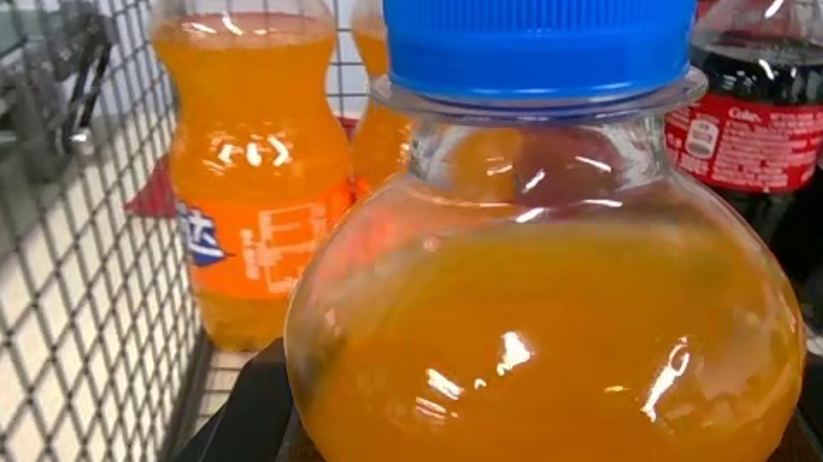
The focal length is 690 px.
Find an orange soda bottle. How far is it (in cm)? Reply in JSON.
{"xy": [240, 28], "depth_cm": 22.4}
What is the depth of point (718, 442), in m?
0.063
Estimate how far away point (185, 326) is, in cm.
28.7
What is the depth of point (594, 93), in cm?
6.1
